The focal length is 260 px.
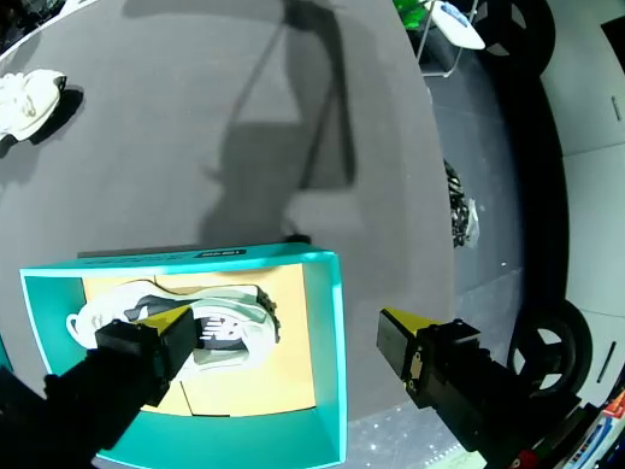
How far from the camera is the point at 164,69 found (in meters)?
0.30

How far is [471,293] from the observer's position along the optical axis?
1419 millimetres

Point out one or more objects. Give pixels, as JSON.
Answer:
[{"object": "teal shoebox", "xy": [224, 444]}]

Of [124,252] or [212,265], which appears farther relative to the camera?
[124,252]

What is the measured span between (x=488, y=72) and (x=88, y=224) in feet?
8.67

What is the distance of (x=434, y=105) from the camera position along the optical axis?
51.64 inches

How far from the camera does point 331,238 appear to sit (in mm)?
369

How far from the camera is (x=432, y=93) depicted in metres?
1.31

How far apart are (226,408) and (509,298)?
2134 millimetres

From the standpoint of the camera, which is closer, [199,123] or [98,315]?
[98,315]

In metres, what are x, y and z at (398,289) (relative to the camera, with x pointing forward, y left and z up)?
(0.399, -0.141, -0.092)

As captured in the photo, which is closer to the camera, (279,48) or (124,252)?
(124,252)

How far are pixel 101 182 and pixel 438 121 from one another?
1.63 metres

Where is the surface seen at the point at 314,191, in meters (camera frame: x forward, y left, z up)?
(0.362, -0.004, 0.062)

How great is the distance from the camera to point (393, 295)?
397 mm

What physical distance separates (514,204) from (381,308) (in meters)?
1.90

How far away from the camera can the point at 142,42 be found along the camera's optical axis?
0.926ft

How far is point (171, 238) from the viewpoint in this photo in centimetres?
31.6
